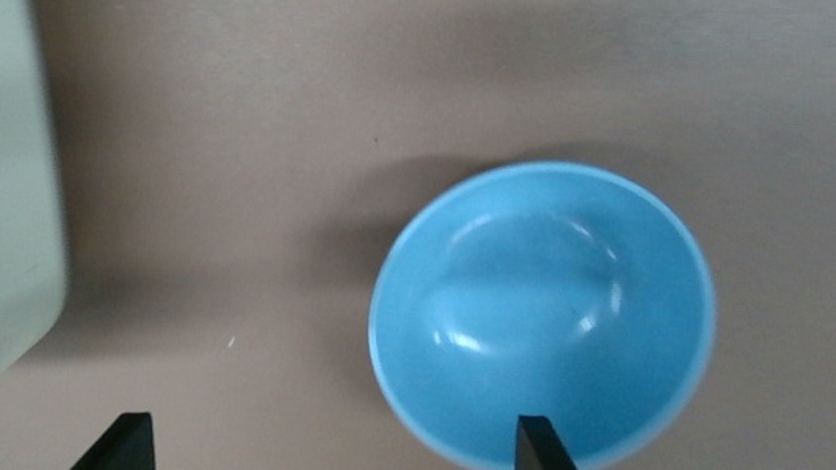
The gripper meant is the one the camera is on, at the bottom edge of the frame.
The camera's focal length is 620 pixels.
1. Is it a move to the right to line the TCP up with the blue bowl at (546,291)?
yep
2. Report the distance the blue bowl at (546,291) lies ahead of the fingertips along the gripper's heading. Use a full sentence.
Measured along the approach axis, the fingertips are short of the blue bowl at (546,291) by 12.0 centimetres.
